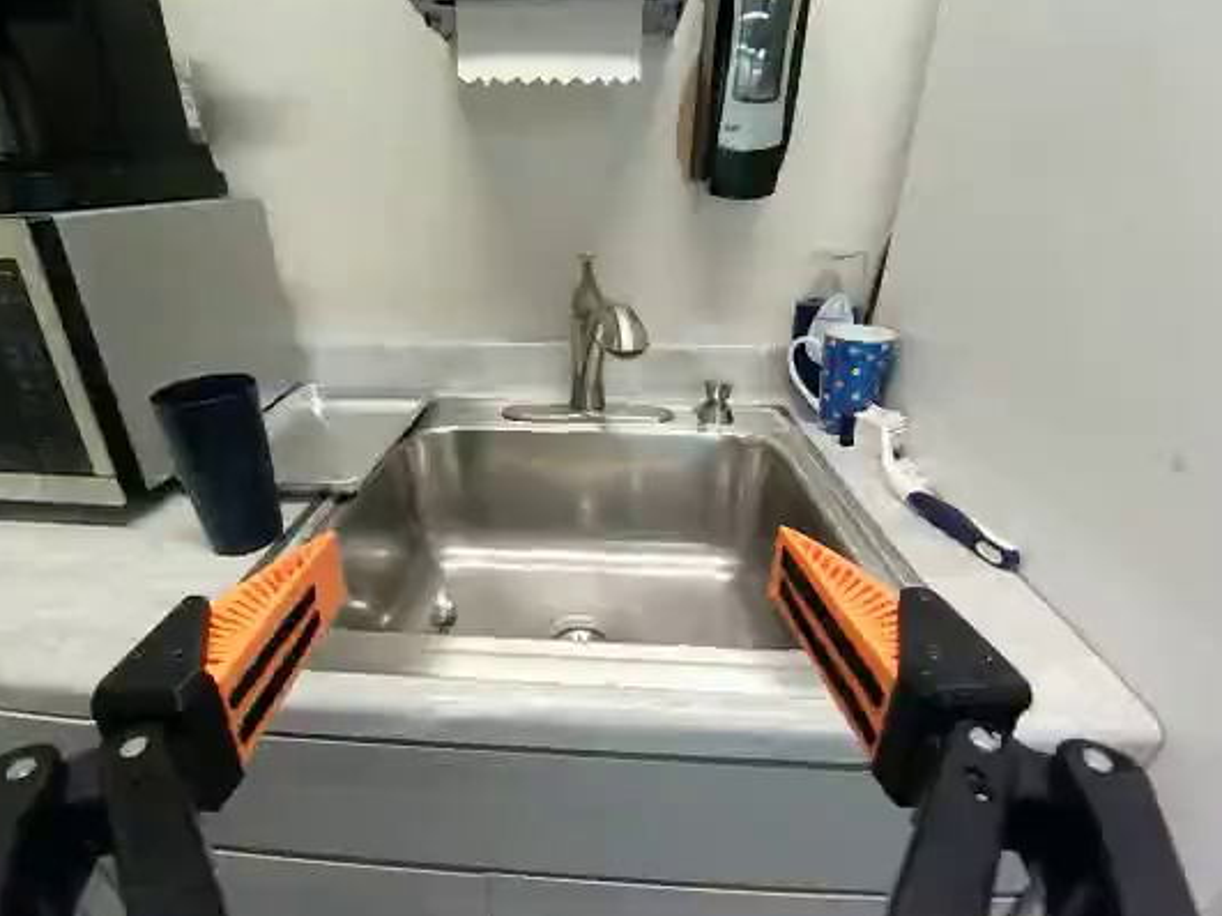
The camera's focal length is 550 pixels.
Locate the shallow metal tray and estimate the distance from the camera (millimetres). <334, 440>, 781 millimetres
Point to a dark blue cup, then give the depth in millimetres. <222, 463>, 517 millimetres
Locate a sink and estimate the distance from the camera (millimetres). <693, 539>, 832 millimetres
Give the pixel coordinates of a blue patterned mug. <857, 378>
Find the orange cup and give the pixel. The camera can't see the orange cup from here.
